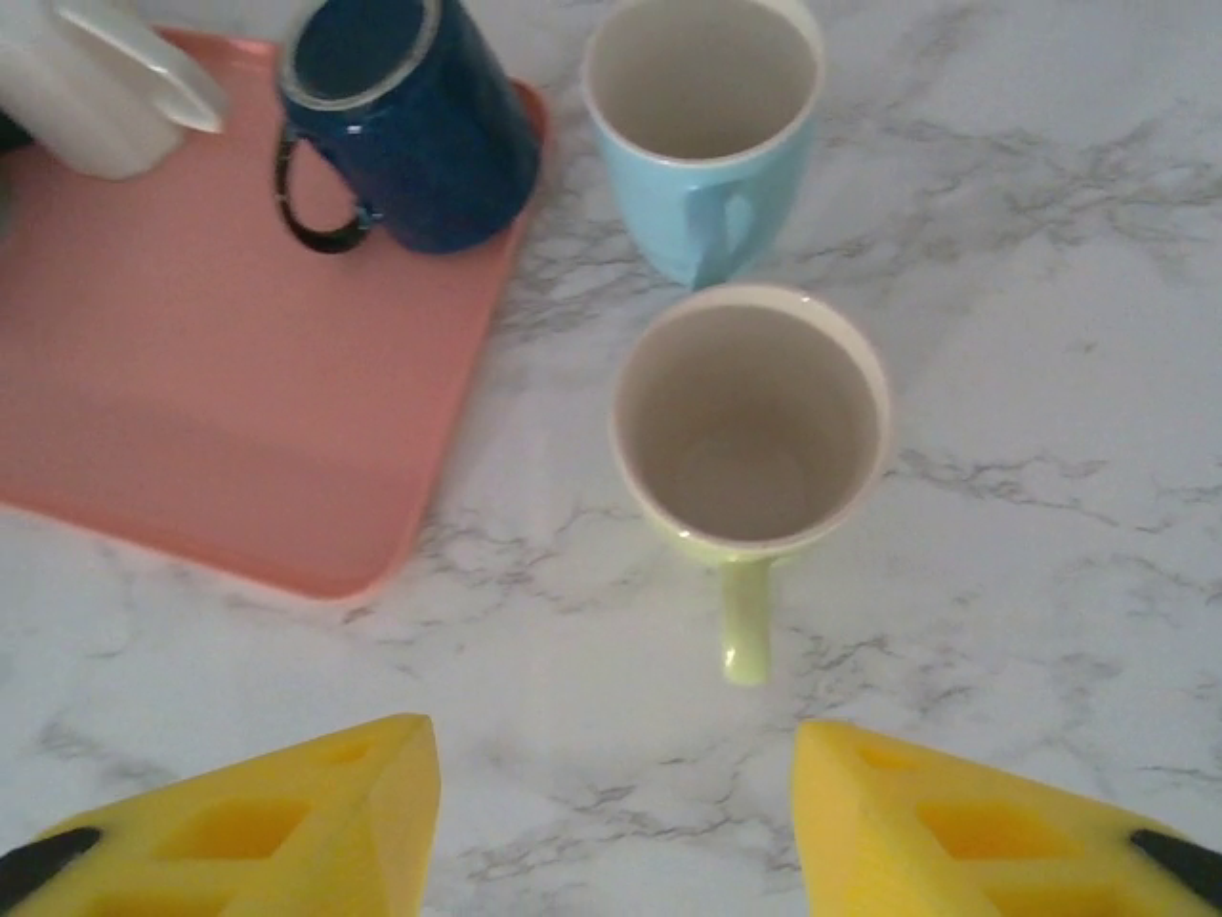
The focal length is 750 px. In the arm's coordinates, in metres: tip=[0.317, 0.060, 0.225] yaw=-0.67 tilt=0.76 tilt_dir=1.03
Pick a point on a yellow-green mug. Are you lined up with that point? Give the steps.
Yellow-green mug: at (751, 421)
Spot straight below the gripper: (685, 727)
Offset right in the picture ≈ 0.031 m
Offset up in the picture ≈ 0.120 m
Picture right, in the arm's axes = (cos(yaw), sin(yaw)) = (cos(-0.67), sin(-0.67)) = (0.784, -0.621)
Picture up, in the arm's axes = (-sin(yaw), cos(yaw)) = (0.621, 0.784)
Move = offset right * picture right + offset up * picture up = 0.031 * (0.784, -0.621) + 0.120 * (0.621, 0.784) = (0.099, 0.075) m
New position = tip + move = (0.317, 0.060) + (0.099, 0.075) = (0.416, 0.135) m
Distance to move = sqrt(0.099^2 + 0.075^2) = 0.124 m
Lined up (within 0.02 m)? 0.124 >= 0.02, so no
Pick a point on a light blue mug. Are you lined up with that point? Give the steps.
Light blue mug: at (703, 115)
Spot straight below the gripper: (685, 727)
Offset right in the picture ≈ 0.016 m
Offset up in the picture ≈ 0.231 m
Picture right, in the arm's axes = (cos(yaw), sin(yaw)) = (cos(-0.67), sin(-0.67)) = (0.784, -0.621)
Picture up, in the arm's axes = (-sin(yaw), cos(yaw)) = (0.621, 0.784)
Move = offset right * picture right + offset up * picture up = 0.016 * (0.784, -0.621) + 0.231 * (0.621, 0.784) = (0.156, 0.171) m
New position = tip + move = (0.317, 0.060) + (0.156, 0.171) = (0.473, 0.231) m
Distance to move = sqrt(0.156^2 + 0.171^2) = 0.231 m
Lined up (within 0.02 m)? 0.231 >= 0.02, so no
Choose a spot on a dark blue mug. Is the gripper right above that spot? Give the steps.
Dark blue mug: at (411, 125)
Spot straight below the gripper: (685, 727)
Offset right in the picture ≈ -0.094 m
Offset up in the picture ≈ 0.217 m
Picture right, in the arm's axes = (cos(yaw), sin(yaw)) = (cos(-0.67), sin(-0.67)) = (0.784, -0.621)
Picture up, in the arm's axes = (-sin(yaw), cos(yaw)) = (0.621, 0.784)
Move = offset right * picture right + offset up * picture up = -0.094 * (0.784, -0.621) + 0.217 * (0.621, 0.784) = (0.061, 0.229) m
New position = tip + move = (0.317, 0.060) + (0.061, 0.229) = (0.378, 0.289) m
Distance to move = sqrt(0.061^2 + 0.229^2) = 0.237 m
Lined up (within 0.02 m)? 0.237 >= 0.02, so no
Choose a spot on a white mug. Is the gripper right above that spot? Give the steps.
White mug: at (96, 77)
Spot straight below the gripper: (685, 727)
Offset right in the picture ≈ -0.268 m
Offset up in the picture ≈ 0.290 m
Picture right, in the arm's axes = (cos(yaw), sin(yaw)) = (cos(-0.67), sin(-0.67)) = (0.784, -0.621)
Picture up, in the arm's axes = (-sin(yaw), cos(yaw)) = (0.621, 0.784)
Move = offset right * picture right + offset up * picture up = -0.268 * (0.784, -0.621) + 0.290 * (0.621, 0.784) = (-0.030, 0.394) m
New position = tip + move = (0.317, 0.060) + (-0.030, 0.394) = (0.287, 0.454) m
Distance to move = sqrt((-0.030)^2 + 0.394^2) = 0.395 m
Lined up (within 0.02 m)? 0.395 >= 0.02, so no
